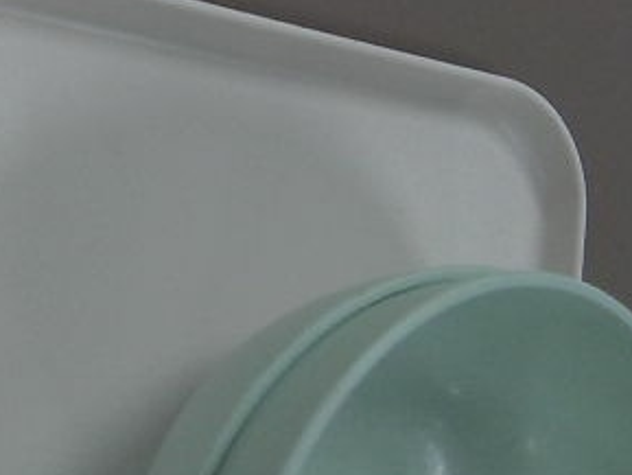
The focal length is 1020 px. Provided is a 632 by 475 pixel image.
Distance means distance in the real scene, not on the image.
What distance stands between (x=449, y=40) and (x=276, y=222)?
77mm

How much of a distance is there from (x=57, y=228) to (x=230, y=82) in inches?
2.21

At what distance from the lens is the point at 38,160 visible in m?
0.217

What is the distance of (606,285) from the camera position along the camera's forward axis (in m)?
0.325

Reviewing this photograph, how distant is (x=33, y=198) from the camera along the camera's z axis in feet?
0.710

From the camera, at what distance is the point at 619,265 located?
1.076ft

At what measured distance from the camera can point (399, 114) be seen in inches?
10.78

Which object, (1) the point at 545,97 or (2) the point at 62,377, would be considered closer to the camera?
(2) the point at 62,377

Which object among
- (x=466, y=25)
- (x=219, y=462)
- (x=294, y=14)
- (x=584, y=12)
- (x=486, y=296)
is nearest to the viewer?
(x=219, y=462)

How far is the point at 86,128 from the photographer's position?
0.731ft

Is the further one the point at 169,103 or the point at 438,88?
the point at 438,88

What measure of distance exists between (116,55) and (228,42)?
0.093ft

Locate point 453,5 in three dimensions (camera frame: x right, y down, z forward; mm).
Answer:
(39, -65, 287)

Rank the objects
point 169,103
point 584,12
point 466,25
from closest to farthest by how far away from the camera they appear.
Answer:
point 169,103 < point 466,25 < point 584,12

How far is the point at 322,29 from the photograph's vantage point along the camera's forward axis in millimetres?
261

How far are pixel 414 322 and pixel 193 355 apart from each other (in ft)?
0.227

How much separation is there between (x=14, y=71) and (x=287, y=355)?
85mm

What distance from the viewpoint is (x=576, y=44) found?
315mm

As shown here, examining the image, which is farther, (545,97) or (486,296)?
(545,97)

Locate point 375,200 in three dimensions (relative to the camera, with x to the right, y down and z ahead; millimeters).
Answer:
(15, -10, 270)

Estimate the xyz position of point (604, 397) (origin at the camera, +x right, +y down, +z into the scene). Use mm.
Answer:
(63, 35, 234)

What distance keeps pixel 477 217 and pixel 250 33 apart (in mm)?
90

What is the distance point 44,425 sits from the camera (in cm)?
22.0
